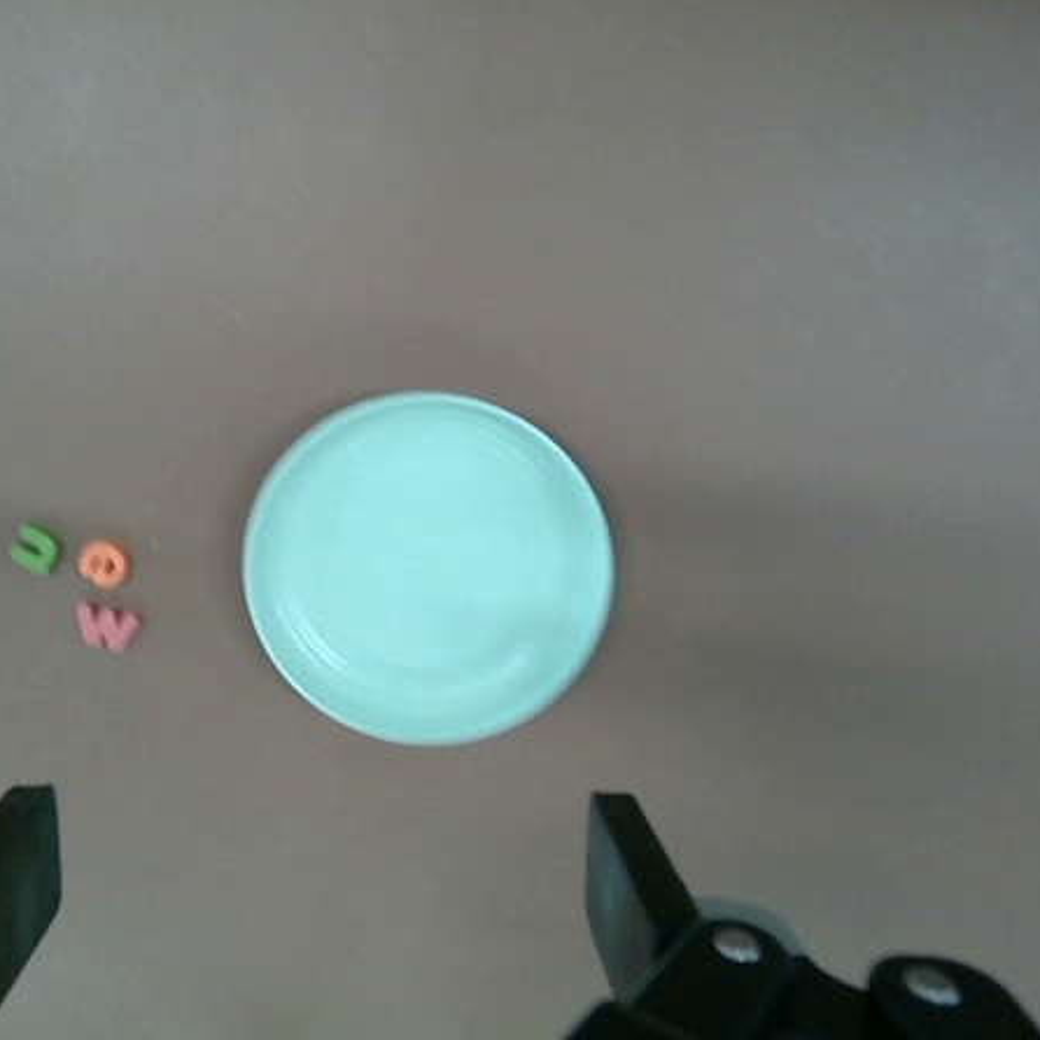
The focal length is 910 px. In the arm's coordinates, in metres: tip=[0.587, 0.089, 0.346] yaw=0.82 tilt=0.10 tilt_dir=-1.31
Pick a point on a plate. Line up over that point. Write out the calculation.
Plate: at (427, 544)
Where the gripper would land: (397, 468)
Gap right in the image ~ 0.017 m
Gap up in the image ~ -0.044 m
Image right, in the arm's axes = (cos(yaw), sin(yaw)) = (cos(0.82), sin(0.82)) = (0.682, 0.731)
Image up, in the arm's axes = (-sin(yaw), cos(yaw)) = (-0.731, 0.682)
Move = gap right * image right + gap up * image up = 0.017 * (0.682, 0.731) + (-0.044) * (-0.731, 0.682) = (0.044, -0.018) m
Target = tip + move = (0.587, 0.089) + (0.044, -0.018) = (0.631, 0.071) m
Distance to move = sqrt(0.044**2 + (-0.018)**2) = 0.048 m
Lined up before moving (within 0.02 m)? 0.048 >= 0.02, so no
